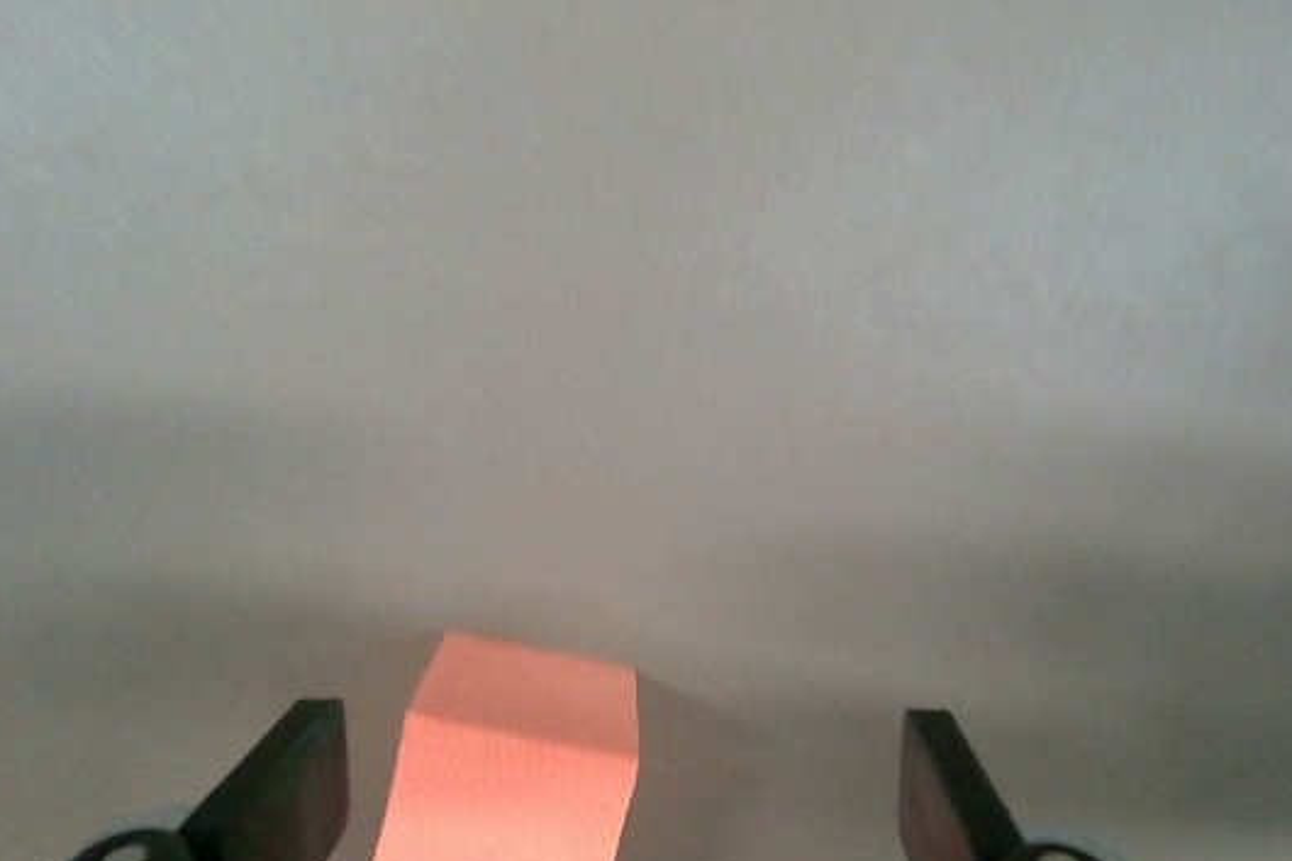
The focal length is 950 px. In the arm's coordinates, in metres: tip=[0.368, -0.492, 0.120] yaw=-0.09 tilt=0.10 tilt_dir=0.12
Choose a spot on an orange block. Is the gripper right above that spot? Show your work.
Orange block: at (518, 764)
Going straight down, the gripper lands at: (612, 572)
Gap right in the image ≈ -0.026 m
Gap up in the image ≈ -0.033 m
Image right, in the arm's axes = (cos(yaw), sin(yaw)) = (cos(-0.09), sin(-0.09)) = (0.996, -0.090)
Image up, in the arm's axes = (-sin(yaw), cos(yaw)) = (0.090, 0.996)
Move = gap right × image right + gap up × image up = -0.026 × (0.996, -0.090) + (-0.033) × (0.090, 0.996) = (-0.029, -0.031) m
Target = tip + move = (0.368, -0.492) + (-0.029, -0.031) = (0.339, -0.523) m
Length of the move = √((-0.029)² + (-0.031)²) = 0.042 m
Lined up (within 0.02 m)? 0.042 ≥ 0.02, so no
